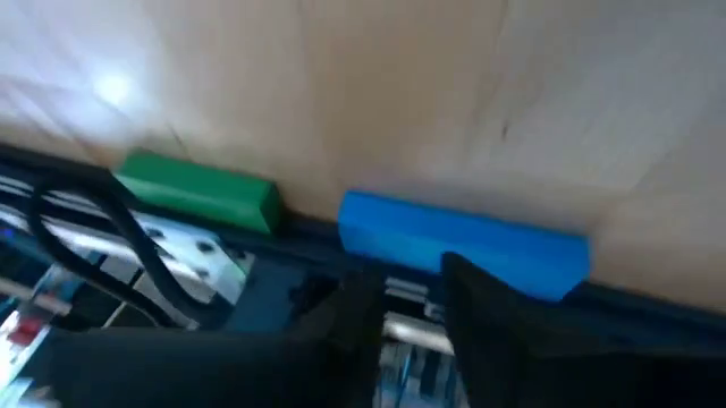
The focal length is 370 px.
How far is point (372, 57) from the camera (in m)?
0.094
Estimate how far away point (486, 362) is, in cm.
7.3
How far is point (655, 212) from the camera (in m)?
0.112
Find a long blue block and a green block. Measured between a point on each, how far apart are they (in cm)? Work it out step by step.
Long blue block: pixel (397, 231), depth ≈ 13.9 cm
Green block: pixel (230, 197), depth ≈ 16.0 cm
Difference in the image plane ≈ 7.2 cm
Depth difference = 16.0 - 13.9 = 2.1 cm
Straight-line distance = √(difference in the image plane² + depth difference²) = √(7.2² + 2.1²) = 7.5 cm
